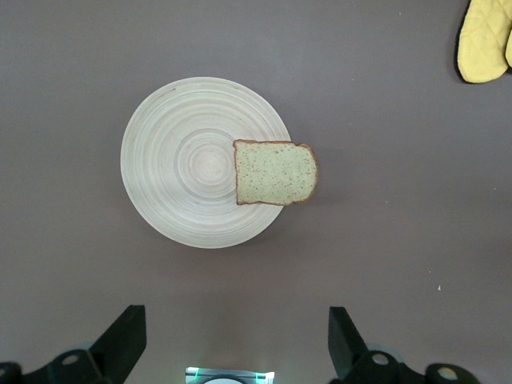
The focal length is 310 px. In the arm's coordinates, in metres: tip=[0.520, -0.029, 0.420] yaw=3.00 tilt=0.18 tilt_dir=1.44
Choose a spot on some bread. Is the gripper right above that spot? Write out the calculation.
Bread: pixel (276, 171)
Going straight down, the gripper lands at: (251, 173)
Gap right in the image ≈ 0.042 m
Gap up in the image ≈ 0.005 m
Image right, in the arm's axes = (cos(yaw), sin(yaw)) = (cos(3.00), sin(3.00)) = (-0.990, 0.141)
Image up, in the arm's axes = (-sin(yaw), cos(yaw)) = (-0.141, -0.990)
Move = gap right * image right + gap up * image up = 0.042 * (-0.990, 0.141) + 0.005 * (-0.141, -0.990) = (-0.042, 0.001) m
New position = tip + move = (0.520, -0.029) + (-0.042, 0.001) = (0.478, -0.028) m
Length of the move = sqrt((-0.042)^2 + 0.001^2) = 0.042 m
Lined up (within 0.02 m)? 0.042 >= 0.02, so no
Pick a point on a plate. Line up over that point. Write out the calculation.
Plate: pixel (178, 172)
Going straight down, the gripper lands at: (251, 173)
Gap right in the image ≈ -0.132 m
Gap up in the image ≈ 0.000 m
Image right, in the arm's axes = (cos(yaw), sin(yaw)) = (cos(3.00), sin(3.00)) = (-0.990, 0.141)
Image up, in the arm's axes = (-sin(yaw), cos(yaw)) = (-0.141, -0.990)
Move = gap right * image right + gap up * image up = -0.132 * (-0.990, 0.141) + 0.000 * (-0.141, -0.990) = (0.131, -0.019) m
New position = tip + move = (0.520, -0.029) + (0.131, -0.019) = (0.651, -0.048) m
Length of the move = sqrt(0.131^2 + (-0.019)^2) = 0.132 m
Lined up before moving (within 0.02 m)? 0.132 >= 0.02, so no
